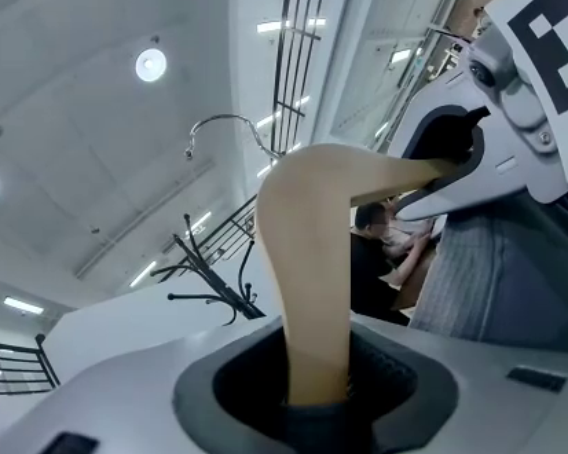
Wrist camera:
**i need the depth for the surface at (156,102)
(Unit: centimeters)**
Roughly 353.5 centimeters.

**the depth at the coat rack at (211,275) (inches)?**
Roughly 30.2 inches.

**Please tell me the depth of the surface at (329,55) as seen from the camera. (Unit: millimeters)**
Roughly 2481 millimeters.

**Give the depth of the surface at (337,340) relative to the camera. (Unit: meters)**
Roughly 0.080 meters.

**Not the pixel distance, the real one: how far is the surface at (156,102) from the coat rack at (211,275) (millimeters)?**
Roughly 4516 millimeters.

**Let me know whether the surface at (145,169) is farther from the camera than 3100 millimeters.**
Yes.

